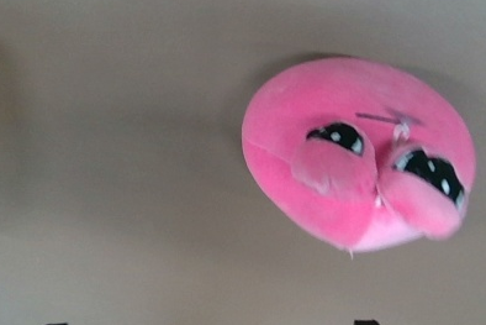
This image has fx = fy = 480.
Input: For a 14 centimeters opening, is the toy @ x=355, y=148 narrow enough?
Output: No
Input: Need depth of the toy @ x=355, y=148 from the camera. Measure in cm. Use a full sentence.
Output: The toy @ x=355, y=148 sits 28.3 centimeters from the camera.
